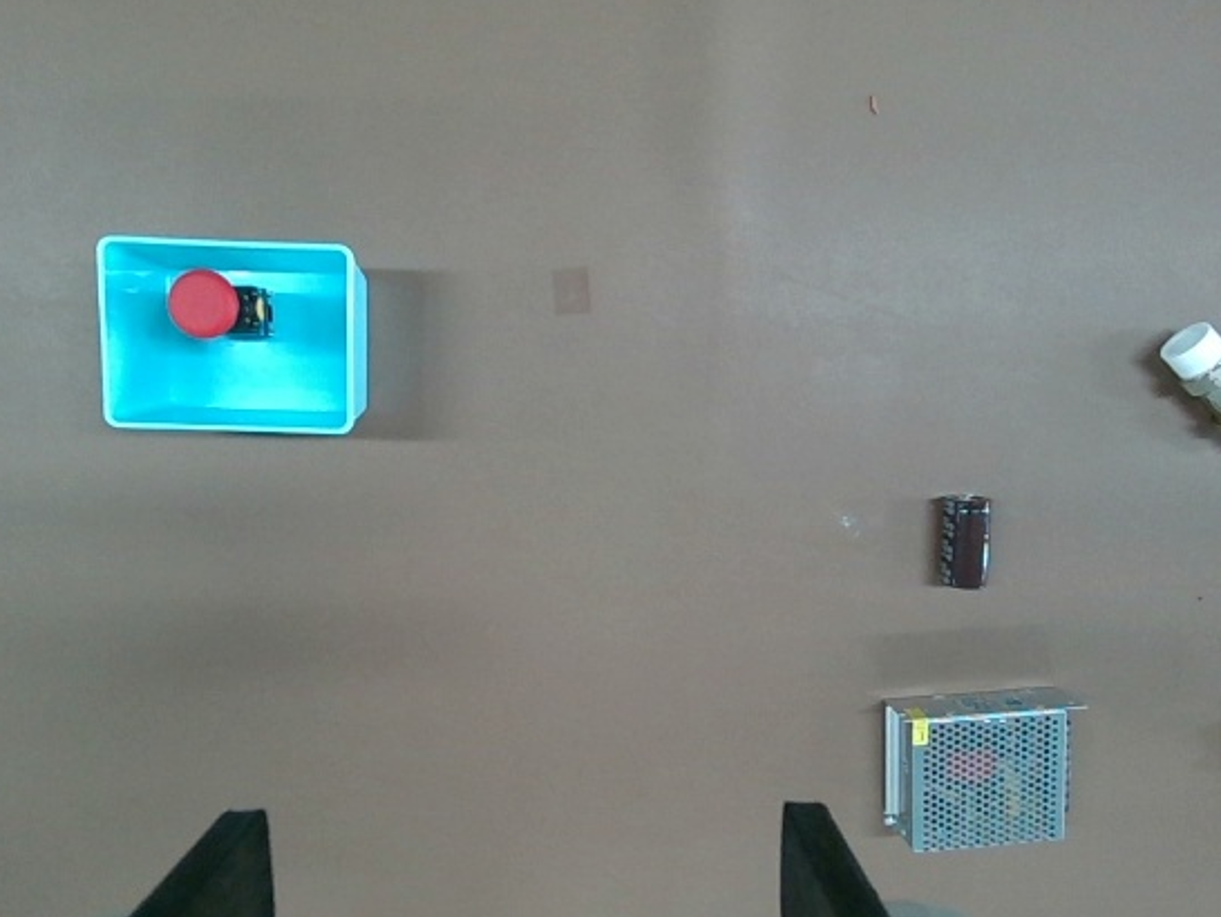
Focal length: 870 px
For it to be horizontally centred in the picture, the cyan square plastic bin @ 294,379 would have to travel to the right.
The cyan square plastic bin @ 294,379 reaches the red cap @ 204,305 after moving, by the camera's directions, 2.3 cm left, 3.0 cm up and 8.3 cm back.
